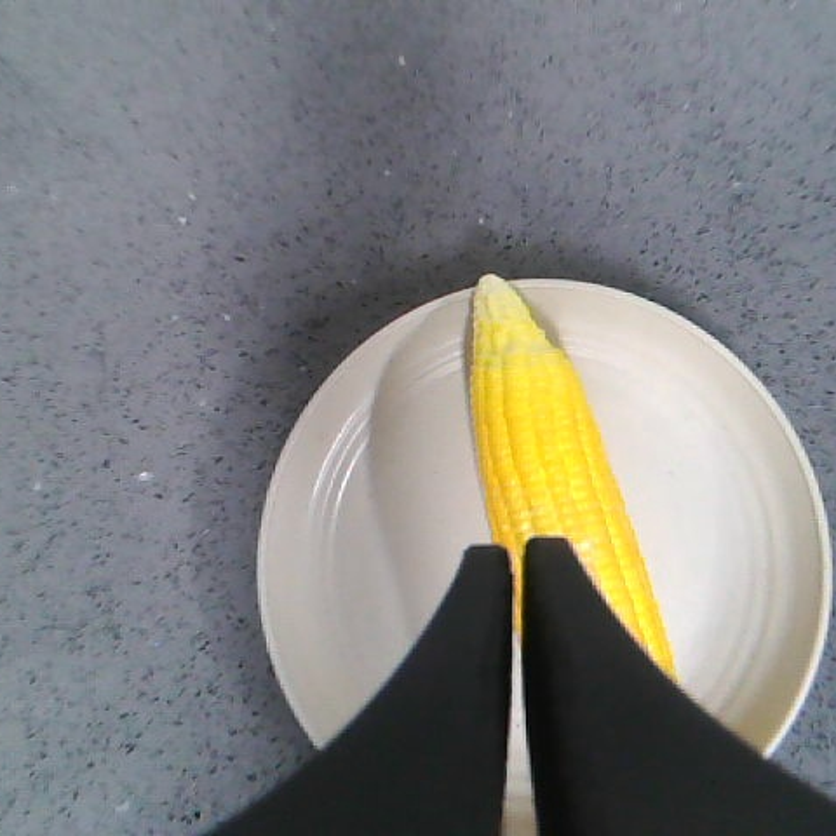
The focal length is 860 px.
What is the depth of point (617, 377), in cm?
32.3
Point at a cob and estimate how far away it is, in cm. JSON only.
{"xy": [549, 478], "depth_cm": 28.1}
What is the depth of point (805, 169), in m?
0.351
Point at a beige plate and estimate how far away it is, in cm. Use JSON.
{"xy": [375, 509], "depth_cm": 31.8}
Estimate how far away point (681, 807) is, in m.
0.063
